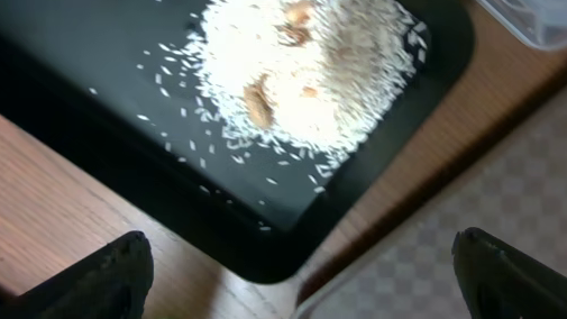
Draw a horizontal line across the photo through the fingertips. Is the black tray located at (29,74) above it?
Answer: yes
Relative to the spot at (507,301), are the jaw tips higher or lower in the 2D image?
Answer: higher
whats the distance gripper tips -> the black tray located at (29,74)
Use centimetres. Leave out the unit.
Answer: 23.4
